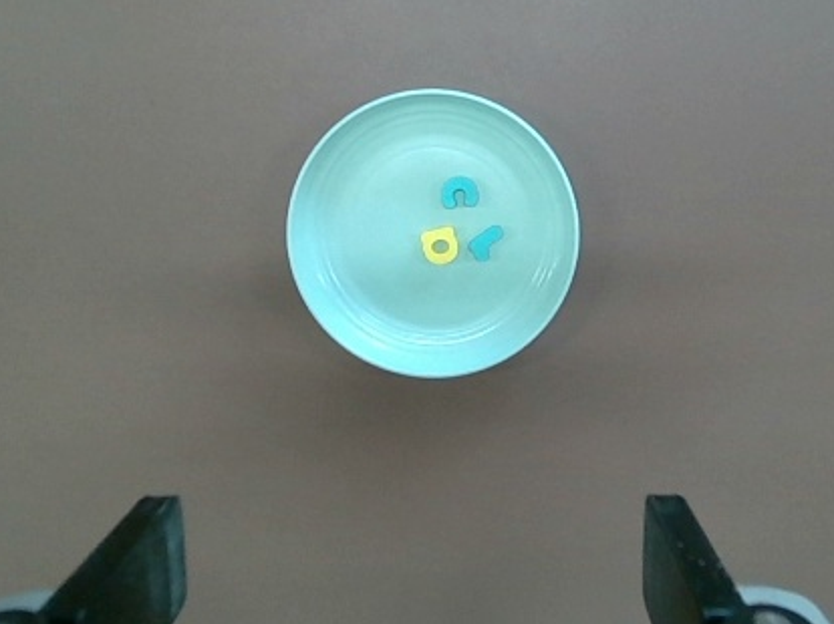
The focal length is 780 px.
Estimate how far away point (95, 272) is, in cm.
55.9
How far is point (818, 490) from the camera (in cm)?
57.9
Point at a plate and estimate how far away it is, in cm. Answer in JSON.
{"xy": [434, 220], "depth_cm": 54.9}
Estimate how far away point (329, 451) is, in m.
0.576
